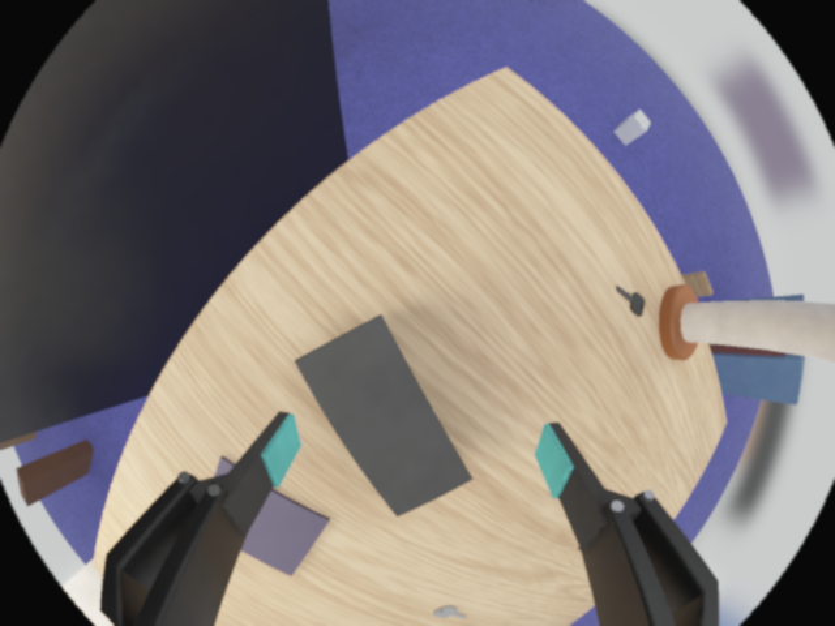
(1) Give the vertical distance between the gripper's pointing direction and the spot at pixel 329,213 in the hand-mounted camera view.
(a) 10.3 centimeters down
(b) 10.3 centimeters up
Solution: (b) 10.3 centimeters up
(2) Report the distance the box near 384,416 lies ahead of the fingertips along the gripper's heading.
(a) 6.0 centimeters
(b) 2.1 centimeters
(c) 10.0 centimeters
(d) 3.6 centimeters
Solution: (d) 3.6 centimeters
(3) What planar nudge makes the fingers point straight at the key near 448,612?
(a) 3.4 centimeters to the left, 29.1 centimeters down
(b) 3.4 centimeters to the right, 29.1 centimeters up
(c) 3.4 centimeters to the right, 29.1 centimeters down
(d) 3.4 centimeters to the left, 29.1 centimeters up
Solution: (c) 3.4 centimeters to the right, 29.1 centimeters down
